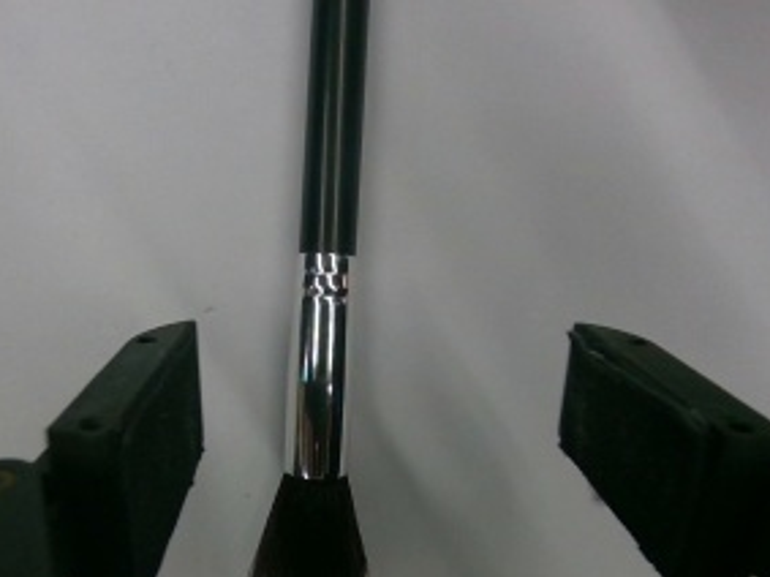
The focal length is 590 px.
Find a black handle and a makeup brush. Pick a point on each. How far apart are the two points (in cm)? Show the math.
Black handle: at (341, 183), depth ≈ 12.0 cm
Makeup brush: at (308, 567), depth ≈ 11.6 cm
Difference across the image ≈ 7.7 cm
Depth difference = 12.0 − 11.6 = 0.4 cm
Straight-line distance = √(difference across the image² + depth difference²) = √(7.7² + 0.4²) = 7.7 cm
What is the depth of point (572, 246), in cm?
13.2
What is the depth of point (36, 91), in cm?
12.6
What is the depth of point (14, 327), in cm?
12.9
